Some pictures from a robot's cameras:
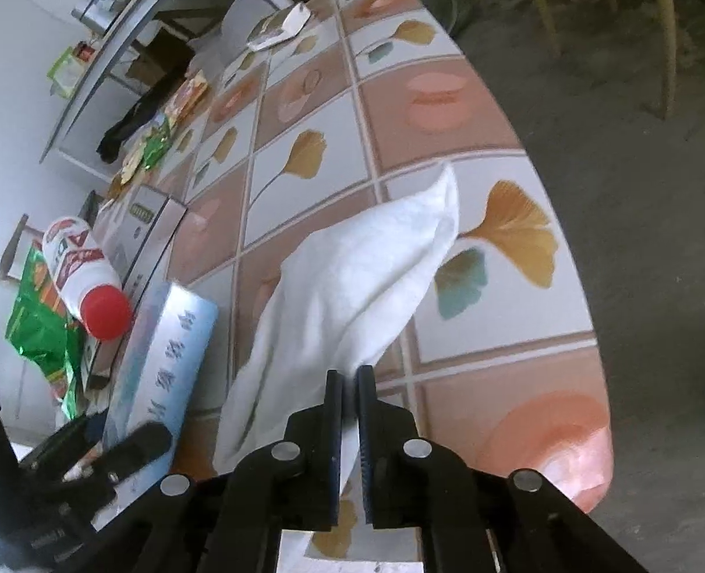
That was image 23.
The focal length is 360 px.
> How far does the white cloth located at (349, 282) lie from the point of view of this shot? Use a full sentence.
The white cloth located at (349, 282) lies at roughly 12.7 cm from the camera.
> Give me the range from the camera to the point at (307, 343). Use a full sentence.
The point at (307, 343) lies at roughly 13.1 cm from the camera.
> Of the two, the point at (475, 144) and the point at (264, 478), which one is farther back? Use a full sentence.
Between the point at (264, 478) and the point at (475, 144), the one that lies farther from the camera is the point at (475, 144).
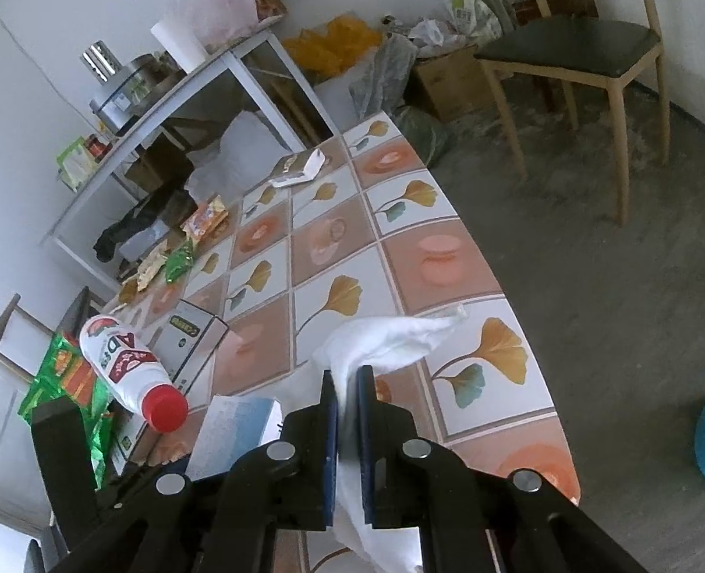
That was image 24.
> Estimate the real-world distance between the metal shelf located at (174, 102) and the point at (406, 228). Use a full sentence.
Measured in 3D, the distance from the metal shelf located at (174, 102) to the point at (406, 228) is 84.6 cm.
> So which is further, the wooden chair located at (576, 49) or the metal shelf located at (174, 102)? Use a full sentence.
In terms of distance to the camera, between the wooden chair located at (576, 49) and the metal shelf located at (174, 102) the larger belongs to the metal shelf.
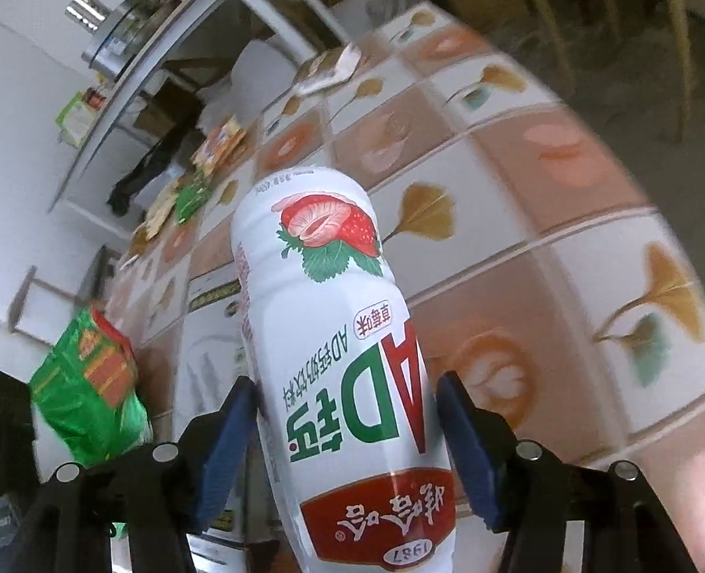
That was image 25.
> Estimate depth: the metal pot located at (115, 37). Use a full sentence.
From the viewpoint of this photo, the metal pot located at (115, 37) is 68.7 cm away.
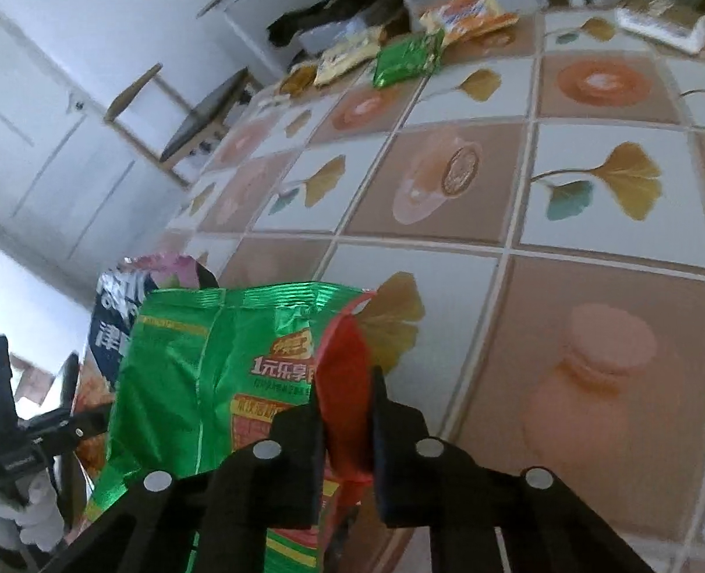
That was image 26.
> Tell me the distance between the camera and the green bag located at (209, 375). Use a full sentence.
From the viewpoint of this photo, the green bag located at (209, 375) is 14.6 cm away.
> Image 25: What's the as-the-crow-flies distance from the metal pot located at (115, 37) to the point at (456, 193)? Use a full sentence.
distance from the metal pot located at (115, 37) to the point at (456, 193) is roughly 113.1 cm
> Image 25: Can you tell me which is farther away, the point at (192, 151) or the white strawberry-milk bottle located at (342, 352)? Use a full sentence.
Comparing how far the point at (192, 151) and the white strawberry-milk bottle located at (342, 352) are from the camera, the farther is the point at (192, 151).
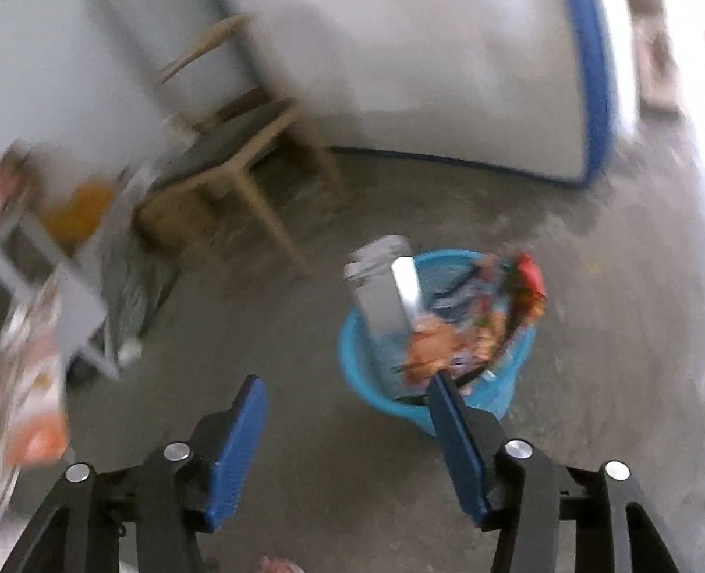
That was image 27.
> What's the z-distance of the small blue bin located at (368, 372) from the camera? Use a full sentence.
The camera is separated from the small blue bin located at (368, 372) by 45.2 cm.
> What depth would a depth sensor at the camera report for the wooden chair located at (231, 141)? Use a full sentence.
The camera's distance to the wooden chair located at (231, 141) comes out to 76.8 cm.
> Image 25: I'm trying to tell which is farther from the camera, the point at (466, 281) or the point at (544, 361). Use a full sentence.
When the point at (466, 281) and the point at (544, 361) are compared by camera distance, the farther is the point at (466, 281).
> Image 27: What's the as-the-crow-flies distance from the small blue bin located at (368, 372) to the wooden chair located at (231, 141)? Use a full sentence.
A straight line from the small blue bin located at (368, 372) to the wooden chair located at (231, 141) would be 63.1 cm long.
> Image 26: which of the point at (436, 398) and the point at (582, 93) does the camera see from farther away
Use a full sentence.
In terms of distance to the camera, between the point at (436, 398) and the point at (582, 93) the larger belongs to the point at (582, 93).
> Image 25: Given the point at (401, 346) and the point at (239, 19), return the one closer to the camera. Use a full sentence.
Looking at the point at (401, 346) and the point at (239, 19), what sits nearer the lens is the point at (401, 346).
